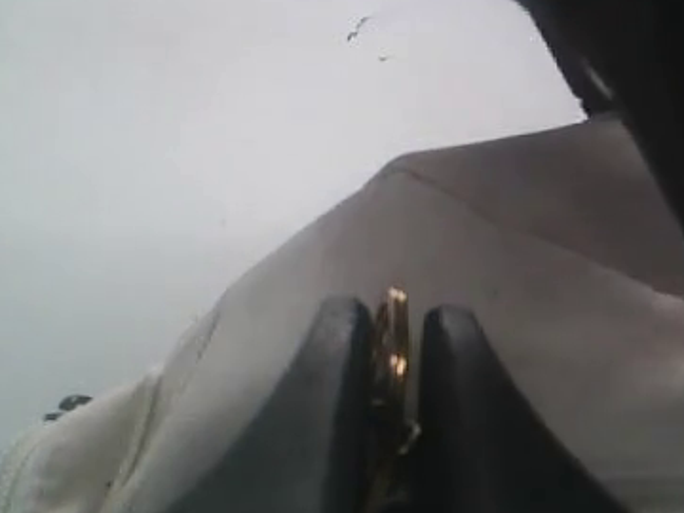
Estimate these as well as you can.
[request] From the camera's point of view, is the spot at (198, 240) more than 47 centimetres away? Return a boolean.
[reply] false
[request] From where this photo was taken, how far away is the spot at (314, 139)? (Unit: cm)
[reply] around 32.7 centimetres
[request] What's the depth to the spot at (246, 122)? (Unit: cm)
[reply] around 32.7 centimetres
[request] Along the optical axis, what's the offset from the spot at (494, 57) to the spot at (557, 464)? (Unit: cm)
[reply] around -25.8 centimetres
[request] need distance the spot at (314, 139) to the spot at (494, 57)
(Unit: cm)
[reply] around 7.6 centimetres
